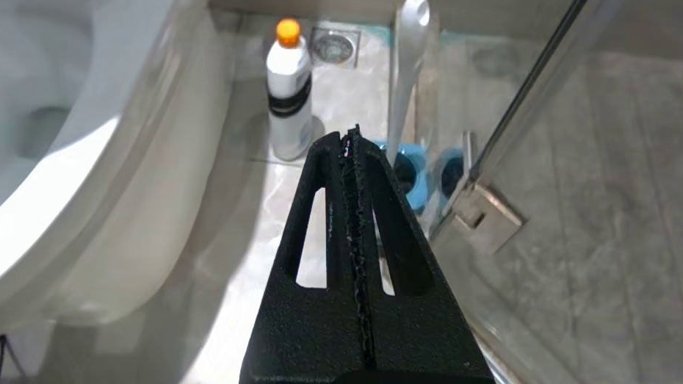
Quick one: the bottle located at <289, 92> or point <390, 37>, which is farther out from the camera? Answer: point <390, 37>
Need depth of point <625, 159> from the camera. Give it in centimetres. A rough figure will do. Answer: 32 cm
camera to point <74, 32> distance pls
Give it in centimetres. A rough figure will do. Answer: 50 cm
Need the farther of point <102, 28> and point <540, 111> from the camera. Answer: point <102, 28>
